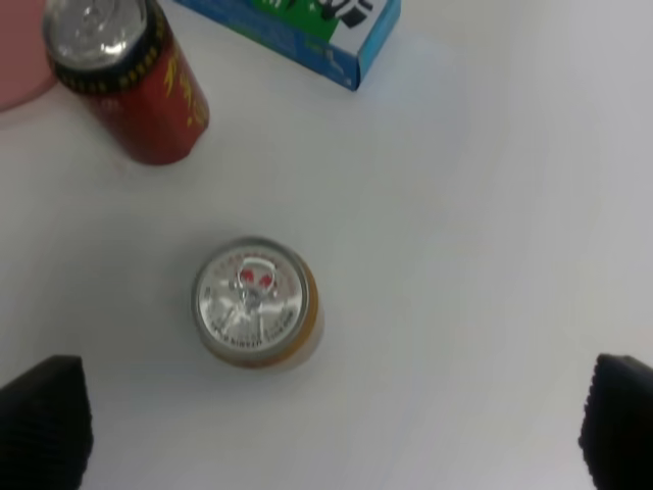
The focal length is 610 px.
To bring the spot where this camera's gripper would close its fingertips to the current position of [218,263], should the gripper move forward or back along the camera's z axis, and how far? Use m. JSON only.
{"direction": "forward", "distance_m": 0.189}

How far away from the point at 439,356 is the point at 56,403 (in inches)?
11.58

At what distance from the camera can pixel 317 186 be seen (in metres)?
0.41

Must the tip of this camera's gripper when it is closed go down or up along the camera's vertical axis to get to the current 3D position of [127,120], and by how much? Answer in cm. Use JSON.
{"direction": "up", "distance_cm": 10.3}

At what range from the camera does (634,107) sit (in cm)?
40.7

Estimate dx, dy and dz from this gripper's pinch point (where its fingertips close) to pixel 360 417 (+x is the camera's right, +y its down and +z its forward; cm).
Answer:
(1.7, 6.9, 24.5)

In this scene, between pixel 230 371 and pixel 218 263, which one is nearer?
pixel 218 263

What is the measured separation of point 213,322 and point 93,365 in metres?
0.12

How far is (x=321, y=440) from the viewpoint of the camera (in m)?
0.36

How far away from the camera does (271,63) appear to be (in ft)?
1.42

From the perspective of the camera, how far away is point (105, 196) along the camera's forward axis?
0.41 m

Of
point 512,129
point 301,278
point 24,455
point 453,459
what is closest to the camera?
point 24,455

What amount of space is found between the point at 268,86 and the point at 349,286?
0.499 ft

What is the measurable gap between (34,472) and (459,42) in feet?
1.31

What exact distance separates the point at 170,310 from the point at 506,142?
0.24 metres

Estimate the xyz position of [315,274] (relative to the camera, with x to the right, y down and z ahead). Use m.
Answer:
(-0.005, 0.016, 0.390)

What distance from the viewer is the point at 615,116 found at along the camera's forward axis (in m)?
0.41

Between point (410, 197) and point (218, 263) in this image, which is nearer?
point (218, 263)

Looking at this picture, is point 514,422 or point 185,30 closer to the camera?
point 514,422

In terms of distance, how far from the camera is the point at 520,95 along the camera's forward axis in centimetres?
41.5

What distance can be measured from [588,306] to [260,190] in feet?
0.71

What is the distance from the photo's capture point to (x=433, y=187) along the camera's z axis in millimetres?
401

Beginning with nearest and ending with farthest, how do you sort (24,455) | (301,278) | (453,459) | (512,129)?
(24,455) → (301,278) → (453,459) → (512,129)

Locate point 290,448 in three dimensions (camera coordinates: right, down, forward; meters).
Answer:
(-0.020, 0.117, 0.363)

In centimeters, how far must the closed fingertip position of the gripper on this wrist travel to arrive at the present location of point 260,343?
18.4

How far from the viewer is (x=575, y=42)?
423 millimetres

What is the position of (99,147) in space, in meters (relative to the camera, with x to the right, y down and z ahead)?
(-0.153, -0.069, 0.422)
